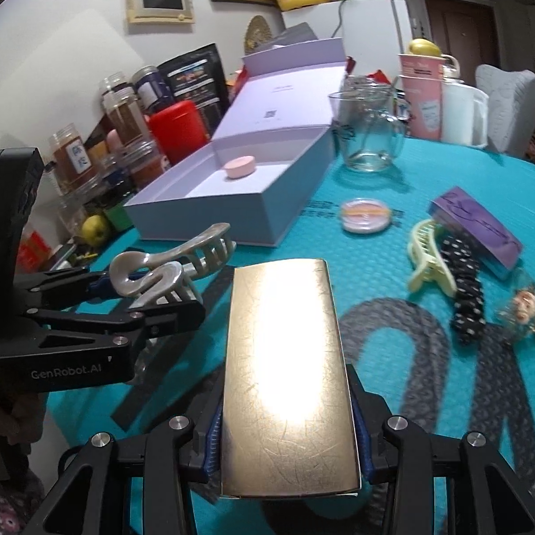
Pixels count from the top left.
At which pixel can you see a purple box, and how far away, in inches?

<478, 225>, 7.2 inches

